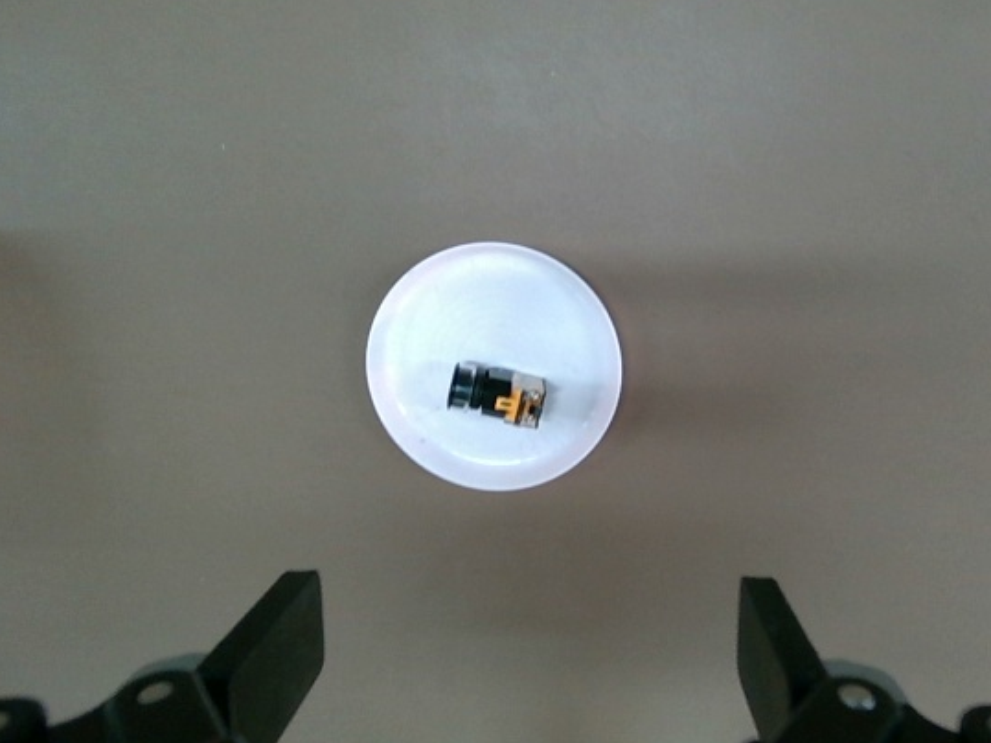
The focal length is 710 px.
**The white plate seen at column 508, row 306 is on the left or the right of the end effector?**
Left.

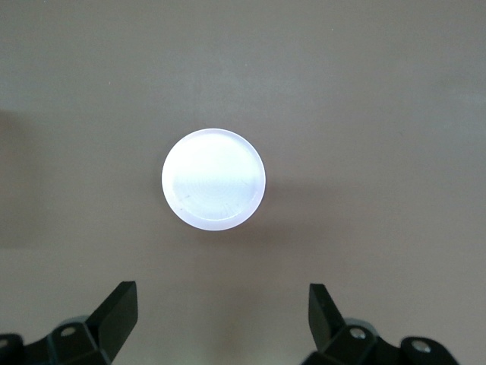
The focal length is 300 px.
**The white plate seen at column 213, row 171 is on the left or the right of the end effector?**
Left.

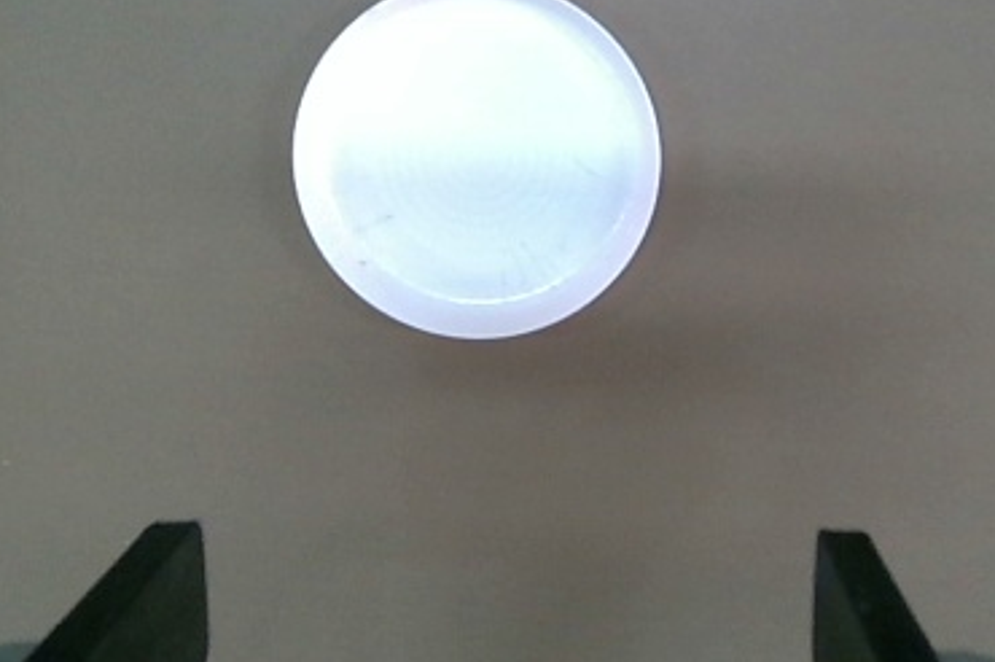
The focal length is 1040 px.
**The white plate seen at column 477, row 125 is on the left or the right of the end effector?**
Left.

